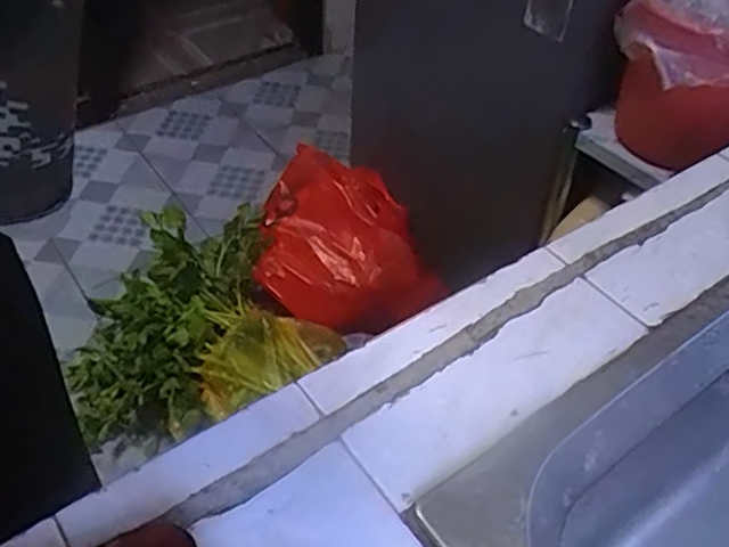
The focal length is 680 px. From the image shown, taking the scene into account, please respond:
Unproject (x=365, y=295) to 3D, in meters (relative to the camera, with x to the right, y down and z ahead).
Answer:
(0.001, 0.041, 1.259)

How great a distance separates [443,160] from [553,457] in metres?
0.914

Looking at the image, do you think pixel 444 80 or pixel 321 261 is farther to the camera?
pixel 321 261

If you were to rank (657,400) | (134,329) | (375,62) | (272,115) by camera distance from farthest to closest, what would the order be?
(272,115)
(375,62)
(134,329)
(657,400)

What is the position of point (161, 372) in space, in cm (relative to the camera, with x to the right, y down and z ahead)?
(-34.0, 16.5, 113.2)

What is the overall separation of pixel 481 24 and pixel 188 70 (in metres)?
1.179

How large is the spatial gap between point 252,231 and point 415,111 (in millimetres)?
391

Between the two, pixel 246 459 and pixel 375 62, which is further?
pixel 375 62

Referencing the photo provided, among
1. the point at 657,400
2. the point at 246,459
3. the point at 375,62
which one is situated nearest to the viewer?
the point at 246,459

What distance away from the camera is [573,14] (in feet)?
2.779

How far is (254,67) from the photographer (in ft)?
6.576

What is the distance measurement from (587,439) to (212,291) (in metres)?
0.917

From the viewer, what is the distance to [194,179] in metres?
1.659

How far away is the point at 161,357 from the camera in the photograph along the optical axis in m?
1.136

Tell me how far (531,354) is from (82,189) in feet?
4.524

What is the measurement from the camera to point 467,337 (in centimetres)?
45.4

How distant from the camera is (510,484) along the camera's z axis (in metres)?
0.374

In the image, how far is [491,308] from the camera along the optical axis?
0.472 metres

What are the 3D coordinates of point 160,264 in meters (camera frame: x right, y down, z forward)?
(-0.374, -0.016, 1.236)

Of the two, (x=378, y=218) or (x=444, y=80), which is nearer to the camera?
(x=444, y=80)

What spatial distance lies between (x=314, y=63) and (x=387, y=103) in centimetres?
78.5

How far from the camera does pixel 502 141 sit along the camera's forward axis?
1.096 meters

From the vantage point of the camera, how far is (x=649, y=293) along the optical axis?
48.9 cm
